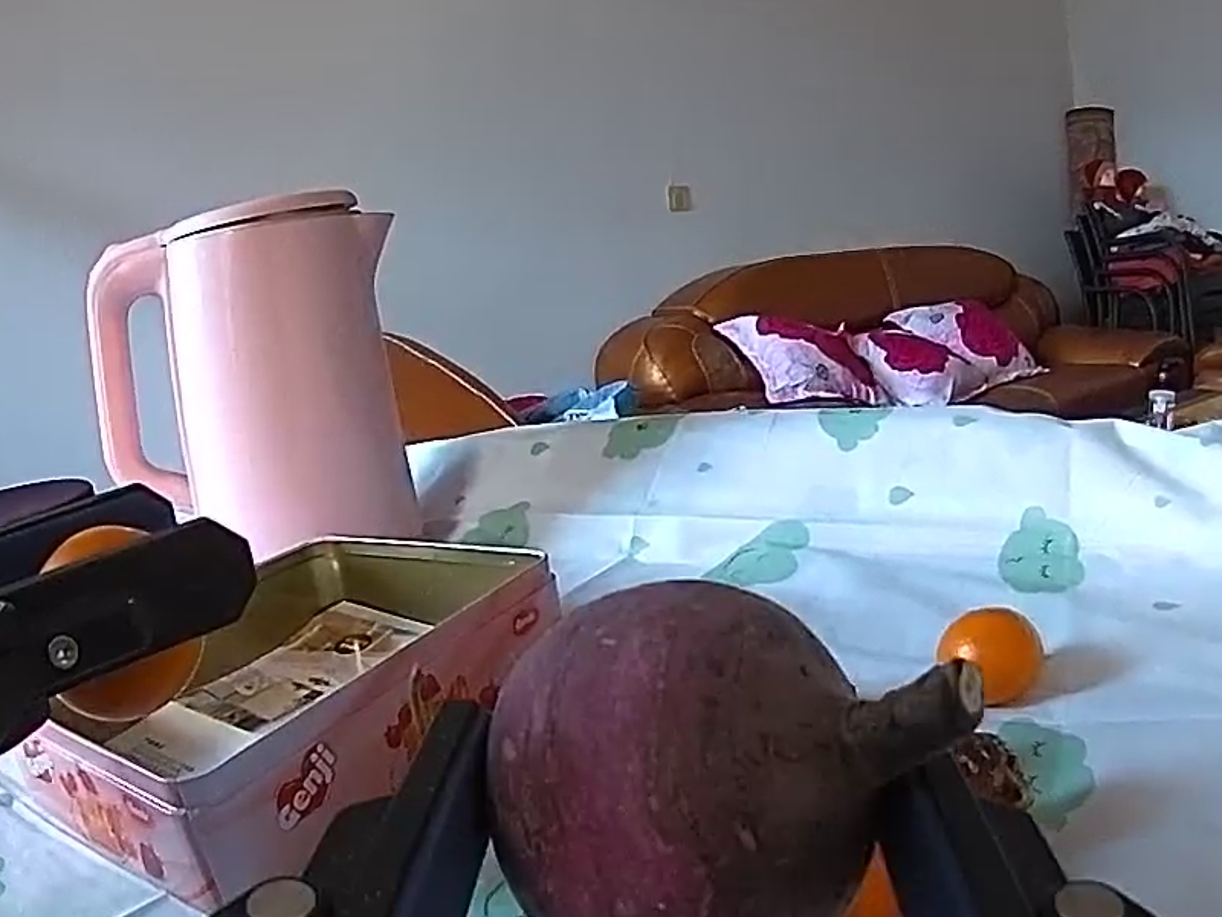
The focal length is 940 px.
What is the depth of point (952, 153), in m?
3.841
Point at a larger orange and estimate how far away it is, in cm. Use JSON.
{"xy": [1001, 644], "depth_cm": 31.5}
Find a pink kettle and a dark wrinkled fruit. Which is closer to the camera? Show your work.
Pink kettle: pixel (263, 285), depth ≈ 46.9 cm
Dark wrinkled fruit: pixel (686, 767), depth ≈ 9.3 cm
Depths: 9.3 < 46.9
Answer: dark wrinkled fruit
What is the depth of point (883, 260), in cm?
338.6
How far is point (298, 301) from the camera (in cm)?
48.0
